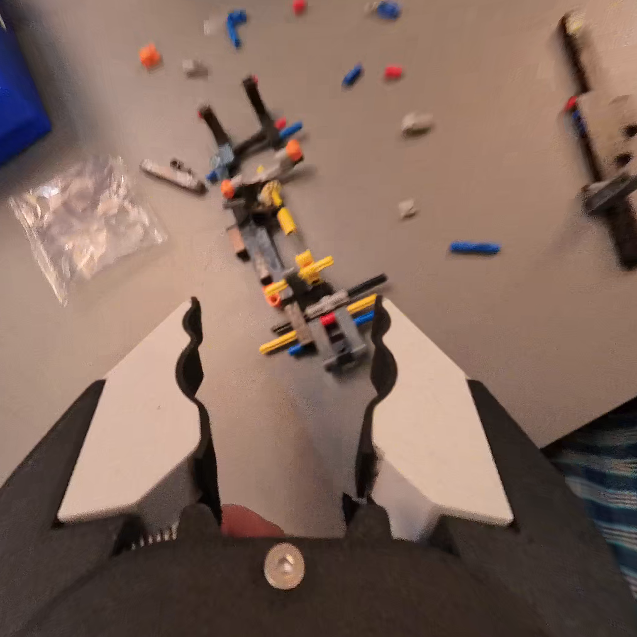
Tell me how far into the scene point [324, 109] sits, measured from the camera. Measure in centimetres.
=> 23.6
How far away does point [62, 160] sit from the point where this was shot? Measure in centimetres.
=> 25.5
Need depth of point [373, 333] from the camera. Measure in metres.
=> 0.124
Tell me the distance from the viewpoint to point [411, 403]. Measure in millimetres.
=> 83
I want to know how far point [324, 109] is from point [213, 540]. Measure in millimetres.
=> 256
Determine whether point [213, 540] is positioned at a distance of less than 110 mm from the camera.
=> yes
